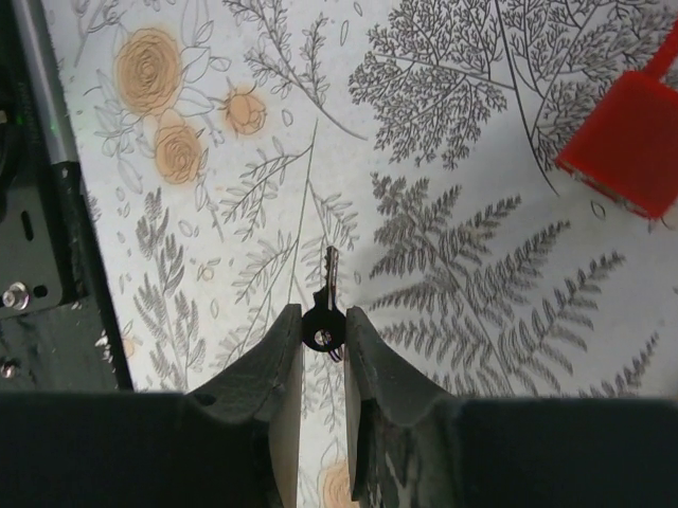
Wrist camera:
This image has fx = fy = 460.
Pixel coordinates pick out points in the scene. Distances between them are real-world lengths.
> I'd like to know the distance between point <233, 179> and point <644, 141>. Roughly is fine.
Approx. 0.15 meters
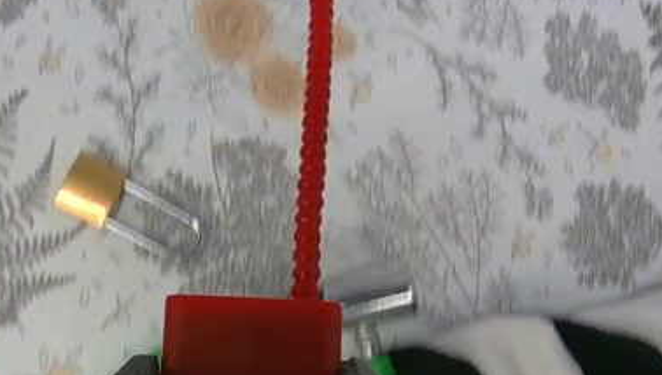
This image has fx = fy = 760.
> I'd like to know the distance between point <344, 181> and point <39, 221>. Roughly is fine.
Approx. 0.15 meters
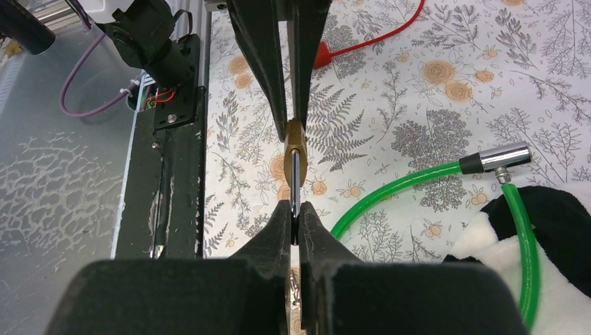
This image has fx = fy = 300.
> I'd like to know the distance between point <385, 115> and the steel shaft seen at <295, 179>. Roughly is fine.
Approx. 0.28 meters
